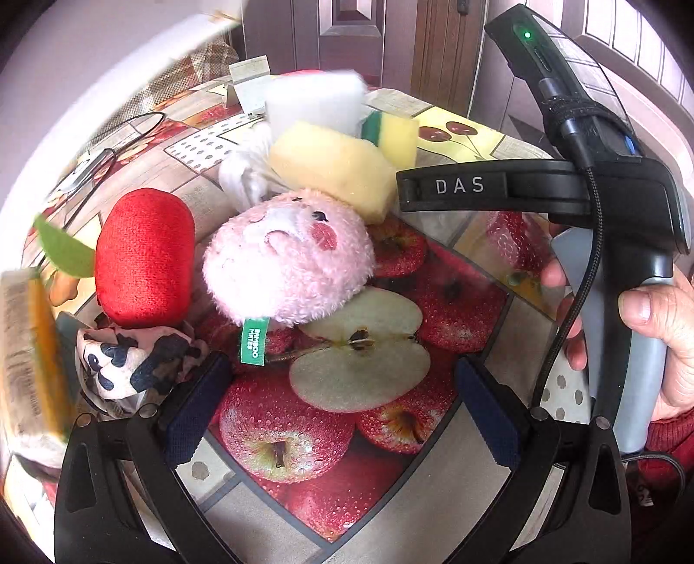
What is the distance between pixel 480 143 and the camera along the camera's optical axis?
0.232m

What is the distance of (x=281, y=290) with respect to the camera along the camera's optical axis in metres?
0.093

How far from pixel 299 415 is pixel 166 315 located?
6.7cm

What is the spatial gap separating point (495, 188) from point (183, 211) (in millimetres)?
128

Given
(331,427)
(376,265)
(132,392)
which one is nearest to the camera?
(132,392)

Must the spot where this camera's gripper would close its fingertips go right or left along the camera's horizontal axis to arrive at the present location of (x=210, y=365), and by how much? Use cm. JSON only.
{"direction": "left", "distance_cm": 5.2}

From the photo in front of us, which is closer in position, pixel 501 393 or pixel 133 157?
pixel 501 393

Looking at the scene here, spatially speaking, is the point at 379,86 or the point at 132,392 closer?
the point at 132,392

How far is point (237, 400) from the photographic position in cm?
10.2

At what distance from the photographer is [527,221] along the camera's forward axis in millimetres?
170

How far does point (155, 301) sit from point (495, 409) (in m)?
0.127

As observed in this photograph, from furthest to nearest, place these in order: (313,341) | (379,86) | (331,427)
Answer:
(379,86), (313,341), (331,427)

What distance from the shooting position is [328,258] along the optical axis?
9.9cm

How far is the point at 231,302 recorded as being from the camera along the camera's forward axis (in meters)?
0.094

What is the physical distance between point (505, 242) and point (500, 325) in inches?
2.59

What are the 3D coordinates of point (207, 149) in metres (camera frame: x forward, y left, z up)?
(0.233, 0.145, 0.144)

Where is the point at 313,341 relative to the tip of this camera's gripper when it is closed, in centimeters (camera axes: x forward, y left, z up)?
(-1.3, 1.3, 0.9)

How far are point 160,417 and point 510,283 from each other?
17.9 centimetres

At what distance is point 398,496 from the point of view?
0.080 meters

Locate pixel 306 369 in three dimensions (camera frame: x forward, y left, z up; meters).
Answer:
(0.111, 0.016, -0.037)

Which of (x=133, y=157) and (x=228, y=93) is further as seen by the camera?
(x=228, y=93)

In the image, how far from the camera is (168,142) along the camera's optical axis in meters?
0.256

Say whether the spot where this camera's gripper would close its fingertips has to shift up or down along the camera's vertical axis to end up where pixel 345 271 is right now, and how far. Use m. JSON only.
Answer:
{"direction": "up", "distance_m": 0.040}

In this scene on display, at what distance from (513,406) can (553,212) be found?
2.53 inches

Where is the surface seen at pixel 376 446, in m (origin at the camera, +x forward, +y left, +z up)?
(0.093, -0.013, -0.065)

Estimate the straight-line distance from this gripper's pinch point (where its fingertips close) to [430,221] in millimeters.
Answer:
99

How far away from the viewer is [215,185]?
19.2 centimetres
